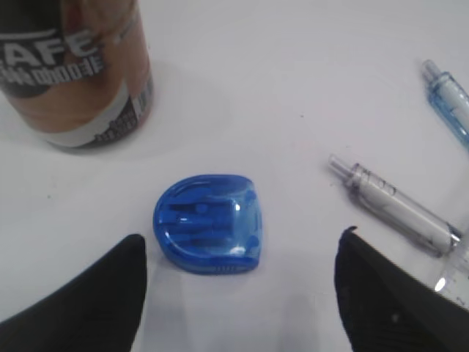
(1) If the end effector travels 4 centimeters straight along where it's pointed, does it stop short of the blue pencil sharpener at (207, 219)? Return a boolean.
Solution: False
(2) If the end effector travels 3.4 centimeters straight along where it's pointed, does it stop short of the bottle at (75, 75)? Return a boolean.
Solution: False
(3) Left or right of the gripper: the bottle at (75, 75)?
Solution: Left.
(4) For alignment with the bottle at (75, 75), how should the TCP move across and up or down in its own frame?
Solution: Left: 5.3 centimeters and up: 5.8 centimeters.
